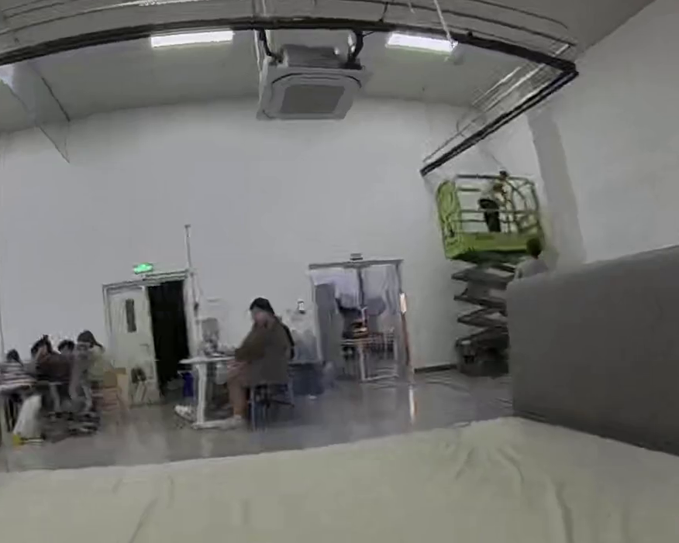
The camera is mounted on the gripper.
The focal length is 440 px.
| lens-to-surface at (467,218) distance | 7.73 m |
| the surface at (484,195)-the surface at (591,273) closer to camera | The surface at (591,273) |
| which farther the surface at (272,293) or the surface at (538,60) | The surface at (272,293) |
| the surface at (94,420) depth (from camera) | 4.34 m |
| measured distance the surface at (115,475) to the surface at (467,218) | 7.41 m |
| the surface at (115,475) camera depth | 1.11 m |
